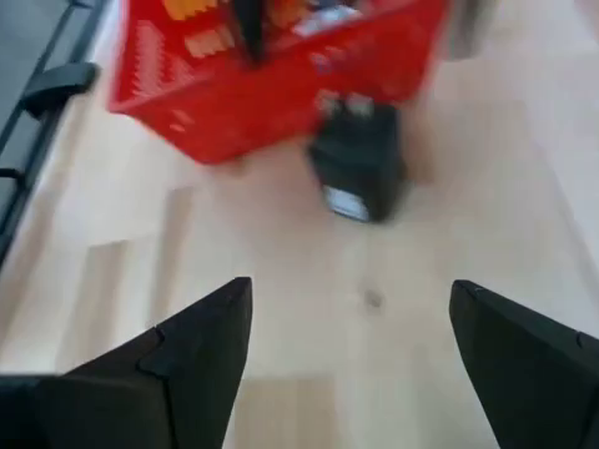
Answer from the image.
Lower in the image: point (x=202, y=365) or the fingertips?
point (x=202, y=365)
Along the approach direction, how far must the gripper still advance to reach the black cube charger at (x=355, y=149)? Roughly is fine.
2 in
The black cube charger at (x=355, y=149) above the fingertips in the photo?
yes
